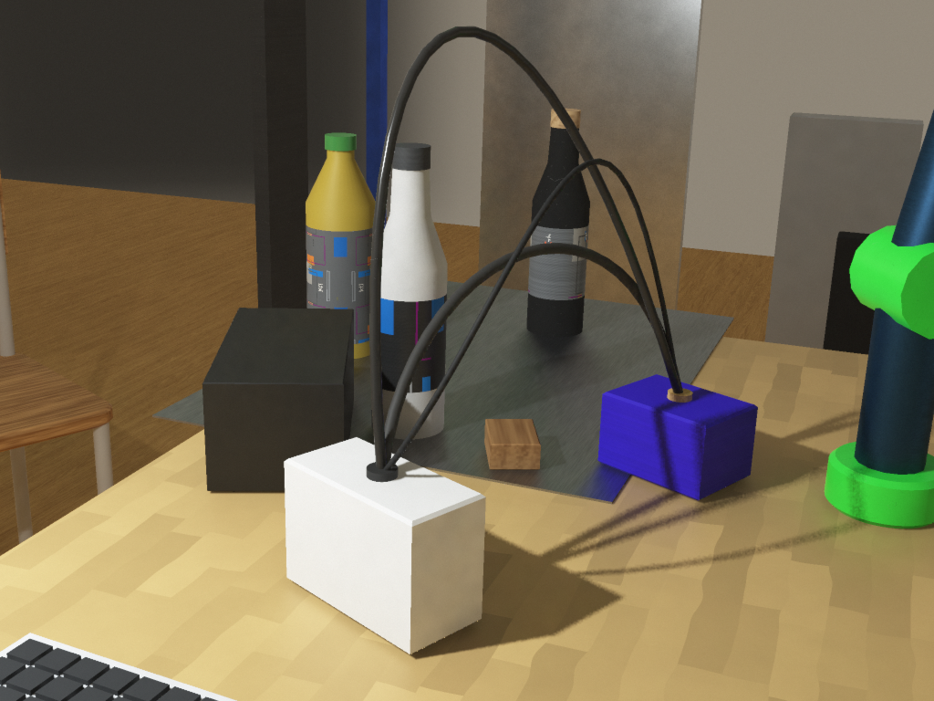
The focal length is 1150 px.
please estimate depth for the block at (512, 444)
866 mm
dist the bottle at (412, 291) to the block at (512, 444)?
141 mm
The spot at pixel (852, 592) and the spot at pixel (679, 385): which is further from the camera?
The spot at pixel (679, 385)
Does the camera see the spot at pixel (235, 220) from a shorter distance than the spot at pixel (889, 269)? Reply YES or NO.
NO
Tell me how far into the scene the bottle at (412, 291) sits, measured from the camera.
888 mm
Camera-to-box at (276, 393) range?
802 mm
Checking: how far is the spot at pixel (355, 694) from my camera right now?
598 mm
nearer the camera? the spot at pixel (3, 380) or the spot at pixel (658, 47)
The spot at pixel (3, 380)
